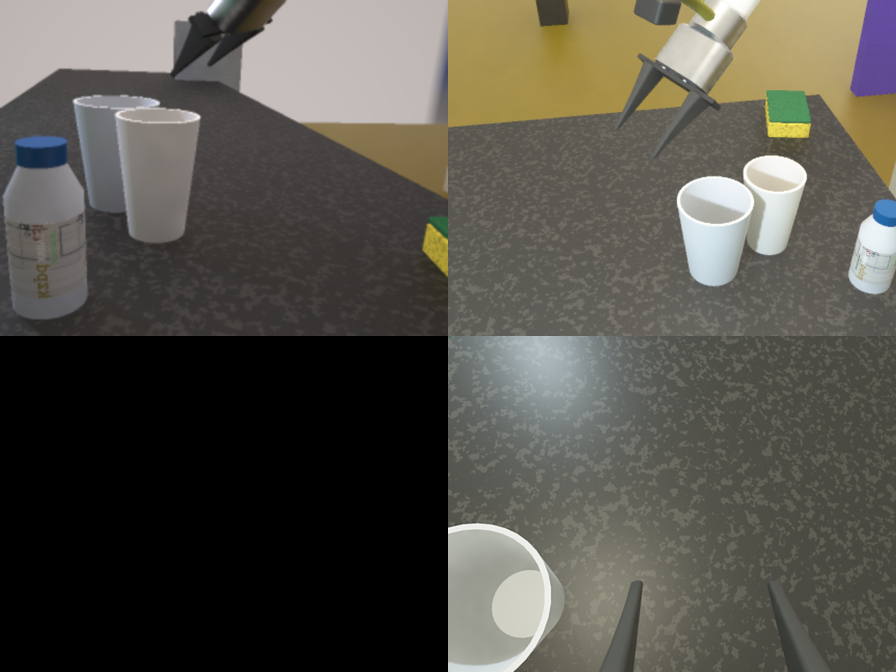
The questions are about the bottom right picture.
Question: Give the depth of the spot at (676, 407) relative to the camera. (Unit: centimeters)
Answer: 34.0 centimeters, roughly.

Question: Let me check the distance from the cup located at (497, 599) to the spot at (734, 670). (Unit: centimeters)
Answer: They're about 20.7 centimeters apart.

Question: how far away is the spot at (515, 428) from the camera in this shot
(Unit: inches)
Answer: It's about 12.2 inches away.

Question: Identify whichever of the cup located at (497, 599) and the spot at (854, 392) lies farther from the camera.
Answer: The spot at (854, 392) is deeper.

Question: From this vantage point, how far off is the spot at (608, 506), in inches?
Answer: Roughly 11.8 inches from the viewpoint.

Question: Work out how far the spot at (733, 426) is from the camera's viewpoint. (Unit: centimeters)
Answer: I'd say 34.2 centimeters.

